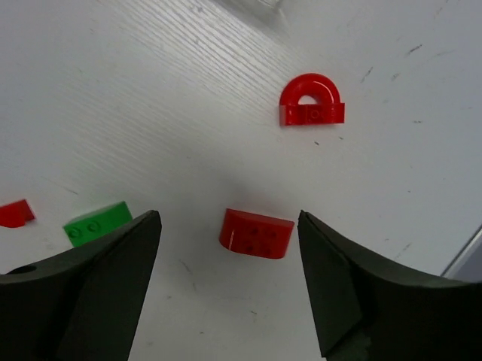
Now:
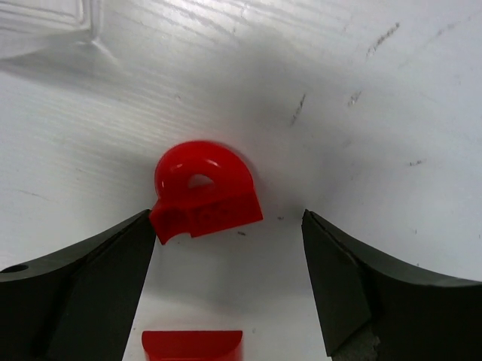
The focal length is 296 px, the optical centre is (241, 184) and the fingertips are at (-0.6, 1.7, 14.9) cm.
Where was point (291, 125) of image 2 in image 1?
[361, 81]
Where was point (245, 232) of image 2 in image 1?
[318, 143]
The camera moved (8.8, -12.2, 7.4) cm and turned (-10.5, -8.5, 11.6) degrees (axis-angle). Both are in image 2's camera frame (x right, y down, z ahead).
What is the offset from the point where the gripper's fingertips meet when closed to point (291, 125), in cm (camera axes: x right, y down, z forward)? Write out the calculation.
Same point in image 1: (361, 81)
Lens distortion: small
Without the rotation = (361, 81) rotated by (10.5, 8.5, -11.6) degrees = (397, -27)
Shift in y = -27 - 125 = -152 px
Pixels from centre = -27 - 184 = -211 px
Depth = (focal length * move down - pixels from centre * move ahead) / shift = (296 * (-12.2) - (-211) * 7.4) / (-152) = (-3611.2 - (-1561.4)) / (-152) = -2049.8 / (-152) = 13.5 cm
Right of the camera = (x - centre x) * depth / focal length = (291 - 241) * 13.5 / 296 = 2.3 cm
Down from the camera = (y - centre y) * depth / focal length = (125 - 184) * 13.5 / 296 = -2.7 cm
From the fingertips = (right, down, depth) - fingertips = (2.3, -2.7, 13.5) - (-0.6, 1.7, 14.9) = (2.9, -4.4, -1.4) cm
If I closed now, would that point be between the fingertips? no
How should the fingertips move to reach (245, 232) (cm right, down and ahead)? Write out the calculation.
Same point in image 1: (318, 143)
Lens distortion: small
Without the rotation = (318, 143) rotated by (10.5, 8.5, -11.6) degrees = (355, 61)
Shift in y = 61 - 232 = -171 px
Pixels from centre = 61 - 184 = -123 px
Depth = (focal length * move down - pixels from centre * move ahead) / shift = (296 * (-12.2) - (-123) * 7.4) / (-171) = (-3611.2 - (-910.2)) / (-171) = -2701 / (-171) = 15.8 cm
Right of the camera = (x - centre x) * depth / focal length = (245 - 241) * 15.8 / 296 = 0.2 cm
Down from the camera = (y - centre y) * depth / focal length = (232 - 184) * 15.8 / 296 = 2.6 cm
From the fingertips = (right, down, depth) - fingertips = (0.2, 2.6, 15.8) - (-0.6, 1.7, 14.9) = (0.8, 0.9, 0.9) cm
If I closed now, would that point be between the fingertips? maybe
